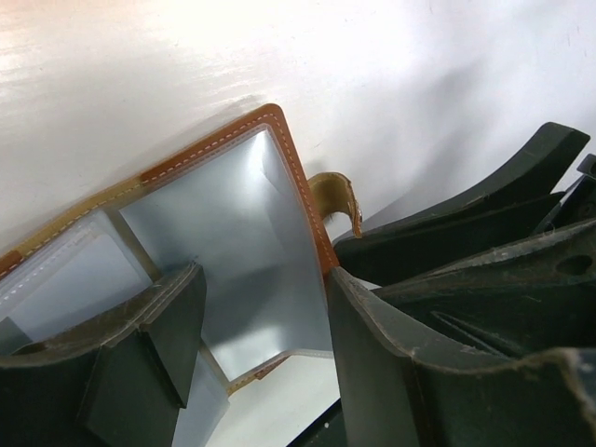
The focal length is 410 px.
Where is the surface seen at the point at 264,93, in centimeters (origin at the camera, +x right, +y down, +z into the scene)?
(-1.3, -5.2, 16.3)

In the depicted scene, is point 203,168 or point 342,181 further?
point 342,181

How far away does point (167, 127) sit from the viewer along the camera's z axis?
13.9 cm

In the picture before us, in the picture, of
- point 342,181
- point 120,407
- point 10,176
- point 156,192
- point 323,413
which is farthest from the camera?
point 323,413

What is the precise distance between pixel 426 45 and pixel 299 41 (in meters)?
0.092

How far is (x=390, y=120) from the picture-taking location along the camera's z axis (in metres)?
0.216

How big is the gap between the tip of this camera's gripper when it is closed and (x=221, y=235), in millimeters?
21

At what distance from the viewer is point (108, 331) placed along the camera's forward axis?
8.1cm

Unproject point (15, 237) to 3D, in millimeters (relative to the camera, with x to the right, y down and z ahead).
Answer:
(-84, 4, 114)

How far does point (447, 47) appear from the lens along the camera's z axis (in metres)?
0.237

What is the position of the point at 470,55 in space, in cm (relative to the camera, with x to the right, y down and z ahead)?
(10.6, -10.3, 25.4)

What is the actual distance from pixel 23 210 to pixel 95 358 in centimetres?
7.3

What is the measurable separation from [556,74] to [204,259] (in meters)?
0.338

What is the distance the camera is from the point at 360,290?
0.115 metres

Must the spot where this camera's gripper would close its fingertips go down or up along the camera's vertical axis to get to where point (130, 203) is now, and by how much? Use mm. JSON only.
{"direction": "up", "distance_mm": 25}

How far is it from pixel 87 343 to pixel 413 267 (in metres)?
0.157

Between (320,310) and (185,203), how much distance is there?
71 mm

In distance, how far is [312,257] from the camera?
0.163 m

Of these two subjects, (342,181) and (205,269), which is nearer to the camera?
(205,269)

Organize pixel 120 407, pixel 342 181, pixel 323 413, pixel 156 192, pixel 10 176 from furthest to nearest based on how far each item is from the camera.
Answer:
1. pixel 323 413
2. pixel 342 181
3. pixel 156 192
4. pixel 10 176
5. pixel 120 407

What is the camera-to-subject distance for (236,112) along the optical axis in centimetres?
15.6

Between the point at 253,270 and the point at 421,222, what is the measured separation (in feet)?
0.275

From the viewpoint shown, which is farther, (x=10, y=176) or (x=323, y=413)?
(x=323, y=413)

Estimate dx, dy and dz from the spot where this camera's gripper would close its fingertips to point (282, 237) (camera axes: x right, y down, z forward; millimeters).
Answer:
(7, -13, 10)

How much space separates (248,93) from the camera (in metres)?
0.158

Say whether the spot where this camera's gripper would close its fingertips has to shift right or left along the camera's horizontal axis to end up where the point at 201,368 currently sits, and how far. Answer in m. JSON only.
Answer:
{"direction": "left", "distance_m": 0.025}

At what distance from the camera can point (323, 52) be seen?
0.587 feet
